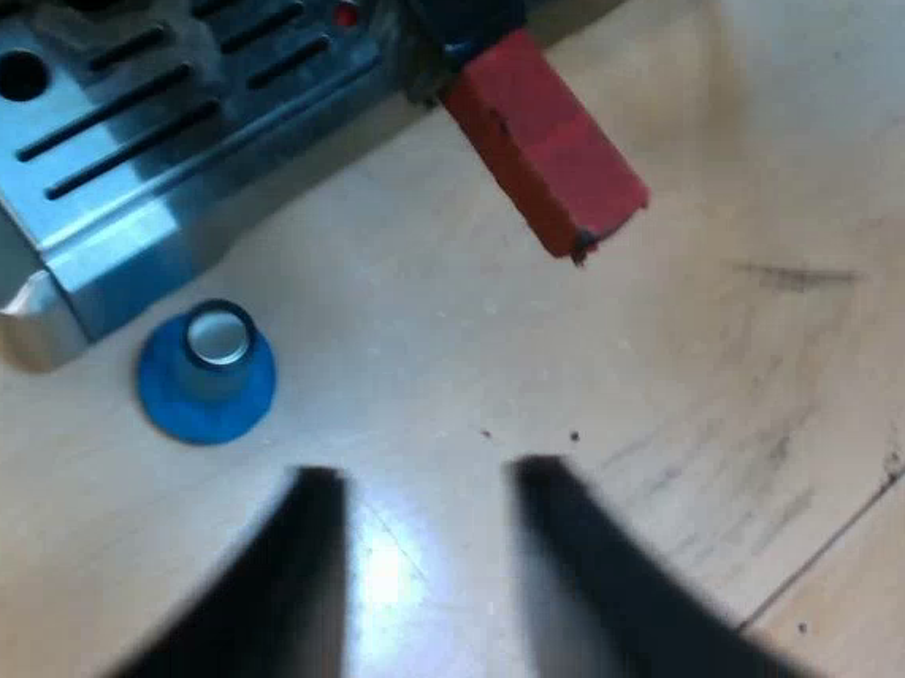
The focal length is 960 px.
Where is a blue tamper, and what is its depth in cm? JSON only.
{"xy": [208, 374], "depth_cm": 30.1}
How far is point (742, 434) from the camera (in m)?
0.417
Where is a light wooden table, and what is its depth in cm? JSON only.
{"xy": [715, 393], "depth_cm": 42.0}
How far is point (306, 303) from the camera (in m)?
0.384
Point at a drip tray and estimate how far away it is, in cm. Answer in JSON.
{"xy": [129, 156], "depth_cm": 32.3}
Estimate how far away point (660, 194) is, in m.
0.441
